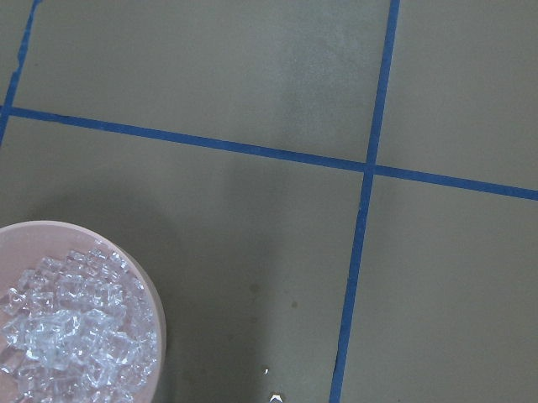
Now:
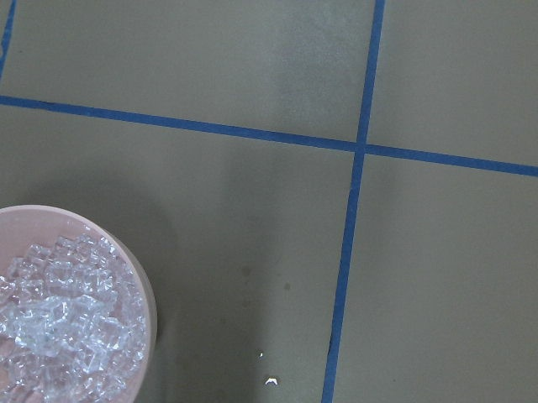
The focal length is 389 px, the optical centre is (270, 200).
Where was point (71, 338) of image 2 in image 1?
[80, 352]
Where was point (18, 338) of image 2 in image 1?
[28, 352]
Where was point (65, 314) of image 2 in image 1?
[75, 328]
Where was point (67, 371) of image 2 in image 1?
[76, 384]
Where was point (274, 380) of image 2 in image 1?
[278, 397]
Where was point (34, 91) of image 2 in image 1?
[48, 104]
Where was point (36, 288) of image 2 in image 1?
[47, 301]
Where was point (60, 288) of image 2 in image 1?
[71, 301]
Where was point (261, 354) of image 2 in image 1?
[267, 371]
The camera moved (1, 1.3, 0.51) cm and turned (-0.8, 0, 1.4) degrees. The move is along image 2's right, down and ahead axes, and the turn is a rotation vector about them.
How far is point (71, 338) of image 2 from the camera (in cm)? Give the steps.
In image 1: (80, 352)
Lens distortion: small
With the camera's turn undone = (80, 352) rotated by (0.8, 0, -1.4) degrees = (85, 350)
Shift in x = 85 - 71 = 14 px
Pixels from centre = 85 - 270 = -185 px
Depth = (focal length * move right - pixels from centre * move ahead) / shift = (389 * 1 - (-185) * 0.51) / 14 = (389 - (-94.35)) / 14 = 483.35 / 14 = 34.5 cm
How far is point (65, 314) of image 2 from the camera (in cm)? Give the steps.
In image 1: (75, 328)
Lens distortion: small
With the camera's turn undone = (75, 328) rotated by (0.8, 0, -1.4) degrees = (79, 327)
Shift in x = 79 - 65 = 14 px
Pixels from centre = 79 - 270 = -191 px
Depth = (focal length * move right - pixels from centre * move ahead) / shift = (389 * 1 - (-191) * 0.51) / 14 = (389 - (-97.41)) / 14 = 486.41 / 14 = 34.7 cm
